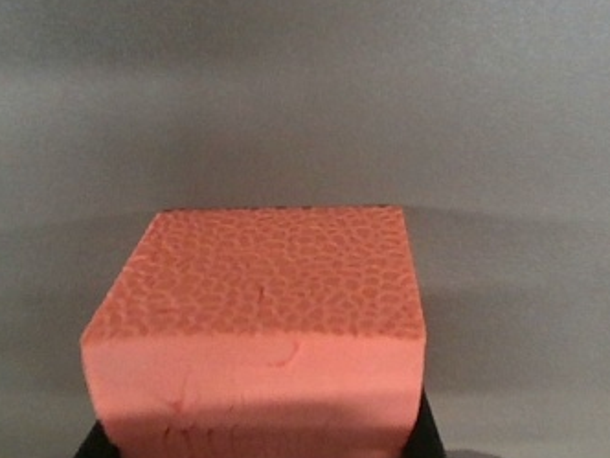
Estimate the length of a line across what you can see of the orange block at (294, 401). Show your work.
Real size ≈ 5.7 cm
Edge pixels: (94, 401), (417, 401)
Size in pixels = 417 − 94 = 323 px
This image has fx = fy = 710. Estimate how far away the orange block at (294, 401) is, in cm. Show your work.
Distance from the camera = focal length × real size ÷ size in pixels = 710 × 5.7 ÷ 323 = 12.5 cm
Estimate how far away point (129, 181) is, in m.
0.18
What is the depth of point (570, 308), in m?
0.18
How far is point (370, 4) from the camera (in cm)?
16.3
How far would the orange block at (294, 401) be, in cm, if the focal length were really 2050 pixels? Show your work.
Distance from the camera = focal length × real size ÷ size in pixels = 2050 × 5.7 ÷ 323 = 36.2 cm
